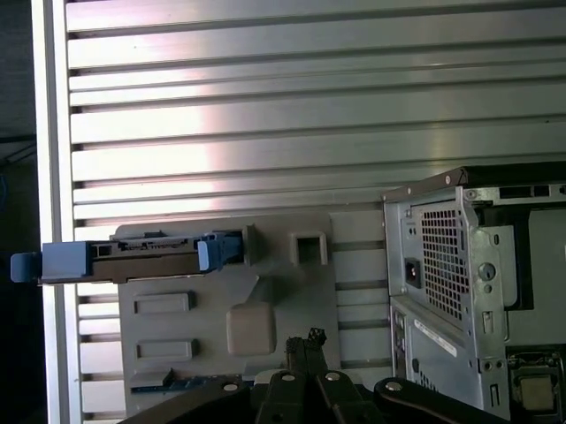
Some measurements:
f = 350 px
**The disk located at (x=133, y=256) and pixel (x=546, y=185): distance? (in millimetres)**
234

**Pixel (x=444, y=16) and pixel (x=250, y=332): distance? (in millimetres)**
364

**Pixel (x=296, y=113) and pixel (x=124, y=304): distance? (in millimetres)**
260

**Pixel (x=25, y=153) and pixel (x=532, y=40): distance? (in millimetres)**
1325

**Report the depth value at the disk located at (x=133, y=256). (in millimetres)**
204

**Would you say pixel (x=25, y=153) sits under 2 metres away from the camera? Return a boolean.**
True

